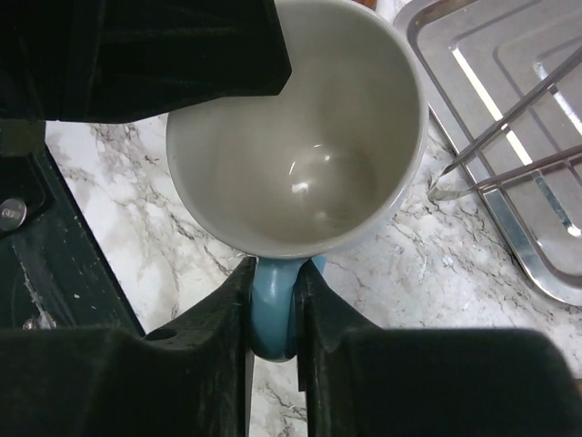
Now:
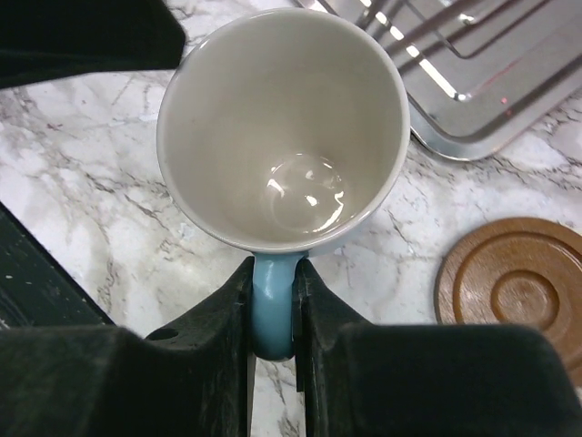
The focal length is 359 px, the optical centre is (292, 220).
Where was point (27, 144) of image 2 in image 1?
[122, 170]
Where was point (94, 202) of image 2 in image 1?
[172, 245]
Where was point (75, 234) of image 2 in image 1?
[148, 272]
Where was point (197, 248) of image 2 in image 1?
hidden
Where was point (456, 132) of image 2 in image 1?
[562, 267]
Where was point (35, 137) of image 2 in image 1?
[130, 166]
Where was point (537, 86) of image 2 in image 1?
out of view
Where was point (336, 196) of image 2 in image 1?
hidden
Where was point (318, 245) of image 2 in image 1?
moved
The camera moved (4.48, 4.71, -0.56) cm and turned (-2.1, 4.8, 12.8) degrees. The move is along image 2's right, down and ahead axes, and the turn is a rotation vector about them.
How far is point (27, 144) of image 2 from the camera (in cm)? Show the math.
Match in image 1: (122, 170)
Lens distortion: small
Corrected for the turn = (122, 170) rotated by (2.1, -4.8, -12.8) degrees = (74, 198)
Shift in y = 198 − 144 = 54 px
Pixels from centre = 198 − 220 = -22 px
Depth = (focal length × move down − pixels from centre × move ahead) / shift = (359 × 4.71 − (-22) × (-0.56)) / 54 = (1690.89 − 12.32) / 54 = 1678.57 / 54 = 31.1 cm
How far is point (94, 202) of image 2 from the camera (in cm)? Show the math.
Match in image 1: (172, 245)
Lens distortion: small
Corrected for the turn = (172, 245) rotated by (2.1, -4.8, -12.8) degrees = (146, 263)
Shift in y = 263 − 202 = 61 px
Pixels from centre = 263 − 220 = 43 px
Depth = (focal length × move down − pixels from centre × move ahead) / shift = (359 × 4.71 − 43 × (-0.56)) / 61 = (1690.89 − (-24.08)) / 61 = 1714.97 / 61 = 28.1 cm
